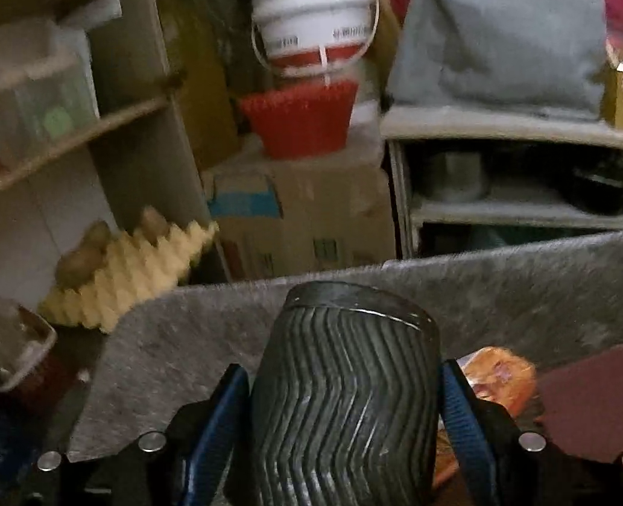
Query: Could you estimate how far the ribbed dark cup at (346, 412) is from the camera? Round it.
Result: approximately 9 centimetres
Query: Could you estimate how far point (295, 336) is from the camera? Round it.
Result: approximately 11 centimetres
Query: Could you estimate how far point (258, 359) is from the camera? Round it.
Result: approximately 29 centimetres
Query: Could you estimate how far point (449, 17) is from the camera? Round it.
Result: approximately 62 centimetres
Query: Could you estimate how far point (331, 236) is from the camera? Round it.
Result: approximately 66 centimetres
